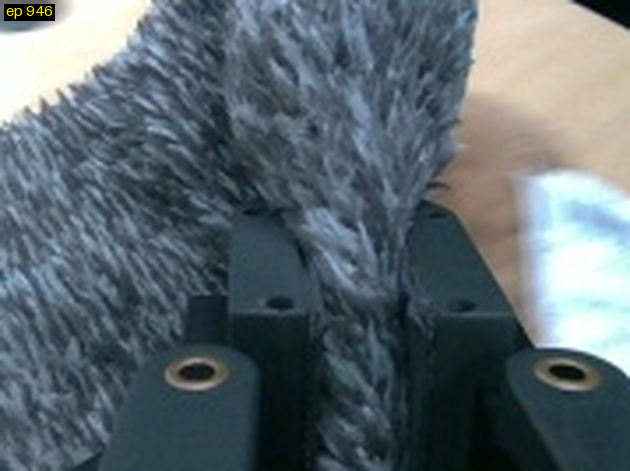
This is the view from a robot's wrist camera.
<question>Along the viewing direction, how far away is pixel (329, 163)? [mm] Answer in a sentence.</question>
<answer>The depth at pixel (329, 163) is 100 millimetres.</answer>
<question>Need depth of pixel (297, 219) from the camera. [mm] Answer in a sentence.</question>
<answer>The distance from the camera to pixel (297, 219) is 99 millimetres.</answer>
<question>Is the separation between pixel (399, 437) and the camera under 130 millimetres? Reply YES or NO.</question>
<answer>YES</answer>
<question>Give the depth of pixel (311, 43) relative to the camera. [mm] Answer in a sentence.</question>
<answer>The camera is separated from pixel (311, 43) by 103 millimetres.</answer>
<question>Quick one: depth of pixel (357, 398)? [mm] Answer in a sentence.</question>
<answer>From the lens, pixel (357, 398) is about 89 millimetres away.</answer>
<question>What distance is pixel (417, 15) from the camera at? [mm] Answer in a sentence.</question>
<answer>From the viewpoint of this photo, pixel (417, 15) is 108 millimetres away.</answer>
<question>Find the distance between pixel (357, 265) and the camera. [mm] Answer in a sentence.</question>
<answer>Pixel (357, 265) has a depth from the camera of 94 millimetres.</answer>
